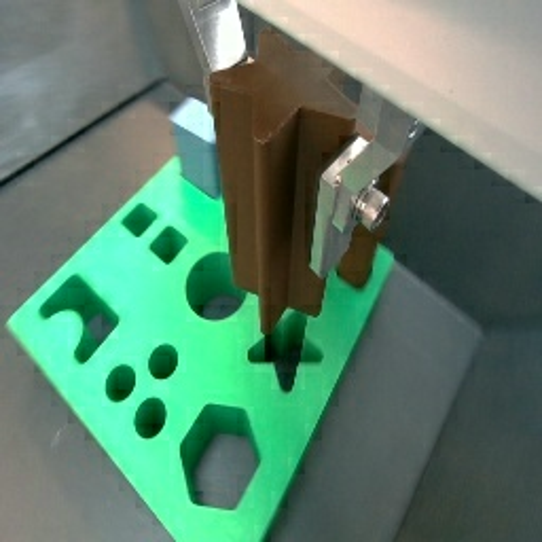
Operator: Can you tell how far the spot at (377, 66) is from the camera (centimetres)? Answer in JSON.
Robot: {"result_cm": 7.2}
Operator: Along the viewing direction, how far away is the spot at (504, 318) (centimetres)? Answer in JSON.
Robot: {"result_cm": 29.7}
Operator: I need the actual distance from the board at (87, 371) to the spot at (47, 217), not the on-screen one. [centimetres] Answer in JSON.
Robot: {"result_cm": 21.1}
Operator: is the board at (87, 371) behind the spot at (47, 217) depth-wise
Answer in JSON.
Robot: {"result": false}
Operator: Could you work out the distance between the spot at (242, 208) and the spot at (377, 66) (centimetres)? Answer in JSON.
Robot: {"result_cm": 8.4}
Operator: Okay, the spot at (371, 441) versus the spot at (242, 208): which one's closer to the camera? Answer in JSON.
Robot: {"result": "spot at (242, 208)"}
